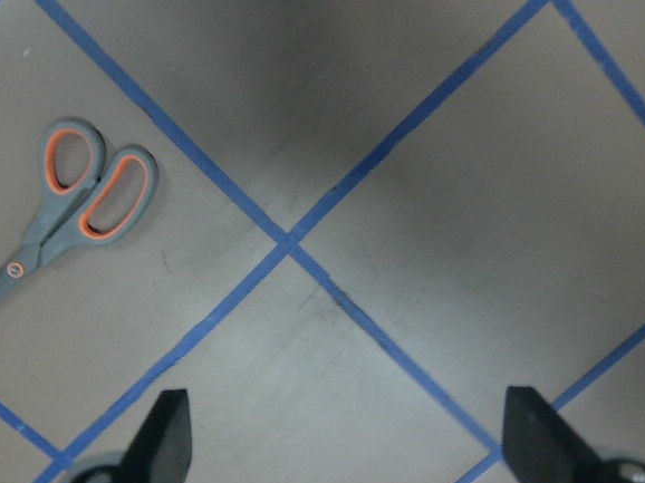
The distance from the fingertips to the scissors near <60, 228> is 0.28 metres.
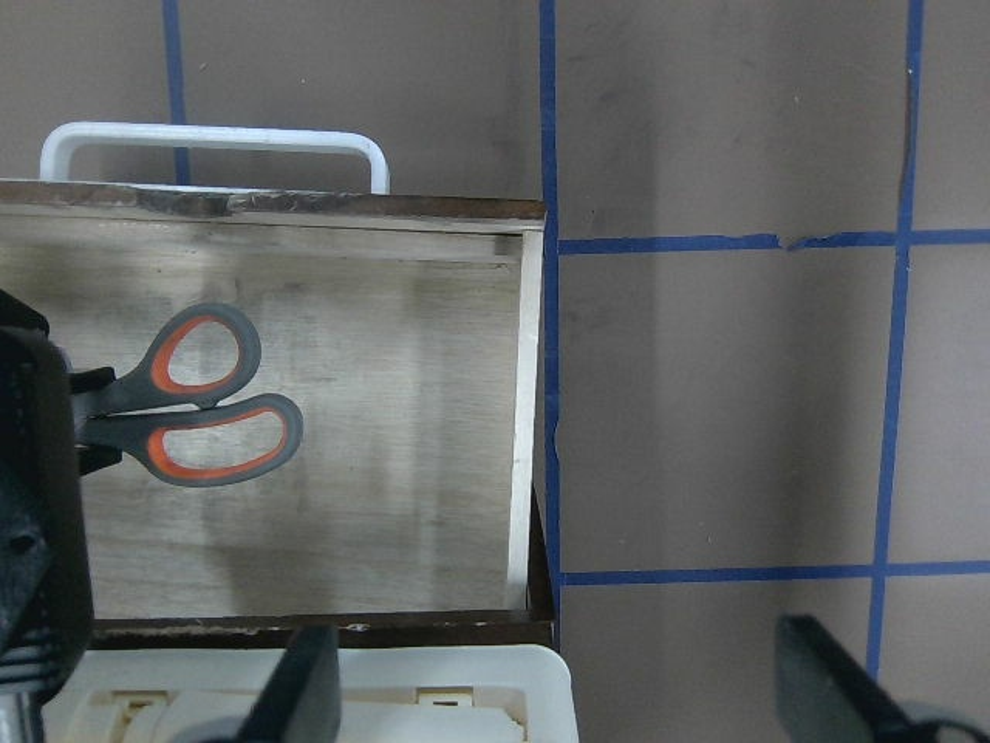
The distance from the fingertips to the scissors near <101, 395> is 0.24 metres.
